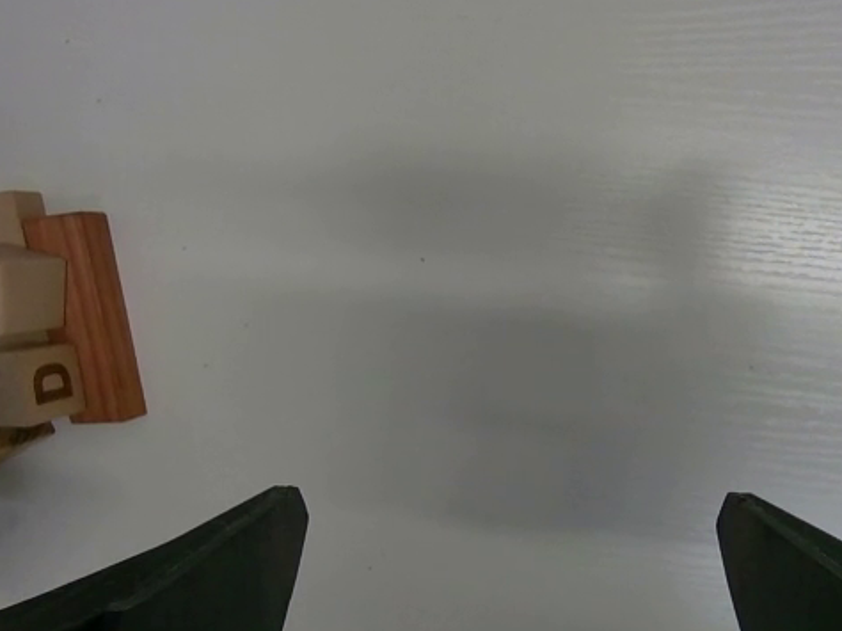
For avoiding the streaked brown wood block @ column 98, row 327, which lateral direction is correct for the gripper?
A. left
B. right
=> B
Would the gripper fingertips undershoot the streaked brown wood block @ column 98, row 327 given a forward move of 20 centimeters?
A. Yes
B. No
=> B
Which sideways move, left or right, gets the gripper away from the lettered block @ column 27, row 386?
A. right
B. left
=> A
Would the fingertips overshoot the level of the lettered block @ column 27, row 386 were the gripper moved 20 centimeters forward along its axis?
A. No
B. Yes
=> B
